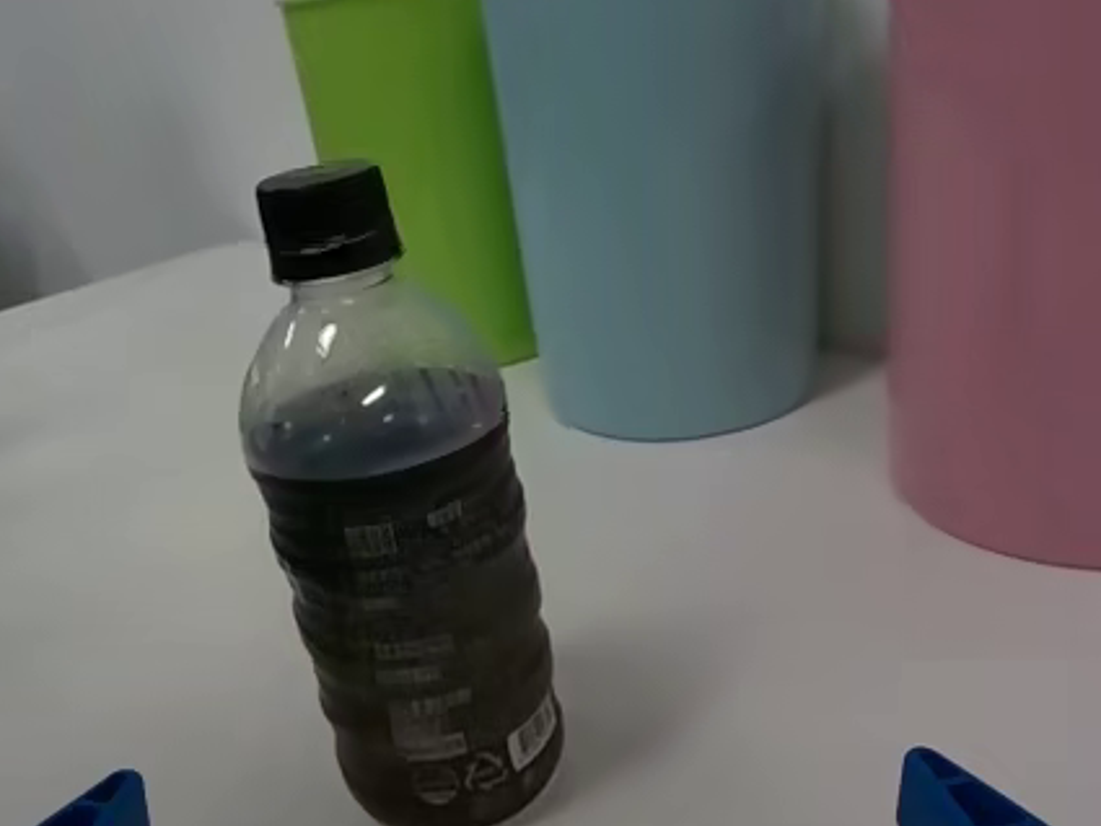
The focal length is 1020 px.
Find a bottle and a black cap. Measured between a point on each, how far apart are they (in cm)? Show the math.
Bottle: pixel (379, 451), depth ≈ 23.7 cm
Black cap: pixel (335, 216), depth ≈ 22.9 cm
Difference across the image ≈ 5.3 cm
Depth difference = 23.7 − 22.9 = 0.8 cm
Distance = √(difference across the image² + depth difference²) = √(5.3² + 0.8²) = 5.4 cm
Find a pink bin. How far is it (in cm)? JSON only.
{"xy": [1021, 55], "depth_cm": 30.5}
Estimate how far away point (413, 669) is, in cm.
26.3
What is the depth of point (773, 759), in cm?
30.6
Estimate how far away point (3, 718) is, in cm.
37.8
